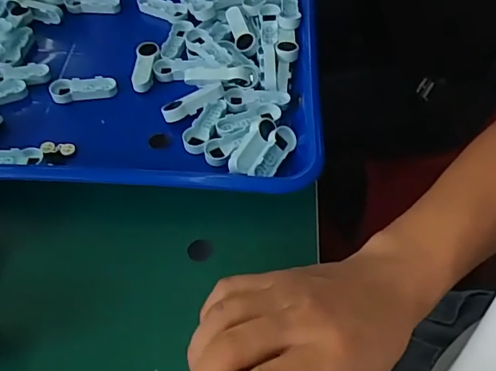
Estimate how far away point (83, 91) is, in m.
0.382
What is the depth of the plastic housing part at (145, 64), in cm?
40.1
